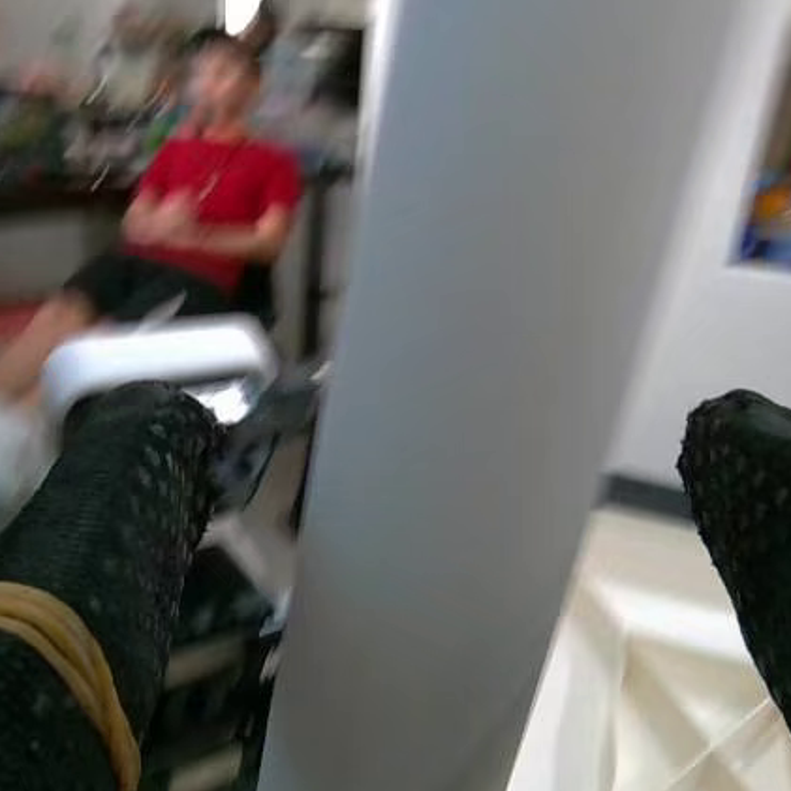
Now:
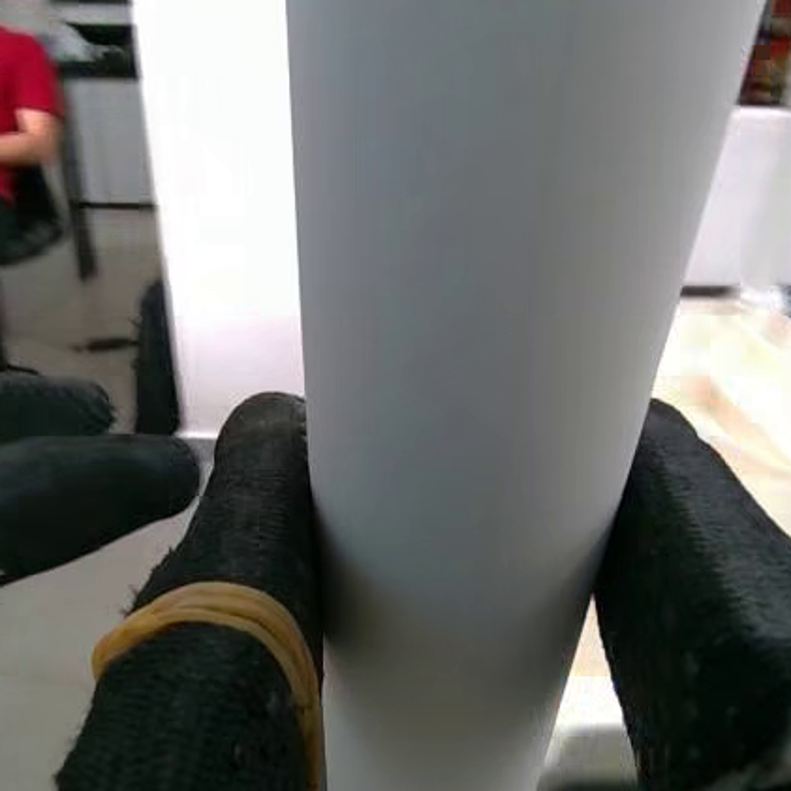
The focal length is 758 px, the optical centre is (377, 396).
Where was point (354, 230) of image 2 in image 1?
moved
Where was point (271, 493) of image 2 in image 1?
on the gripper
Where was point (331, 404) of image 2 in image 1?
moved
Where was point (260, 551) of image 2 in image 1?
on the gripper
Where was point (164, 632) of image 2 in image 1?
on the gripper
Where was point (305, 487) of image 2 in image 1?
on the gripper
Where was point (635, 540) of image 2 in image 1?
on the gripper
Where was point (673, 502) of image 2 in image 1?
on the gripper
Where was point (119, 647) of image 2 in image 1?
on the gripper
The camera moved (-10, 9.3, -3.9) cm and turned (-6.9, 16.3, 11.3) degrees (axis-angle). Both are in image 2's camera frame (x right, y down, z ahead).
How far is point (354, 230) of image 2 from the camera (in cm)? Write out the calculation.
Same point in image 1: it moved, so can't triangulate
Estimated depth: about 5.9 cm
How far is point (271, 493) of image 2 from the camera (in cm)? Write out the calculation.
Same point in image 1: it moves with the camera, so can't triangulate
Estimated depth: about 7.5 cm
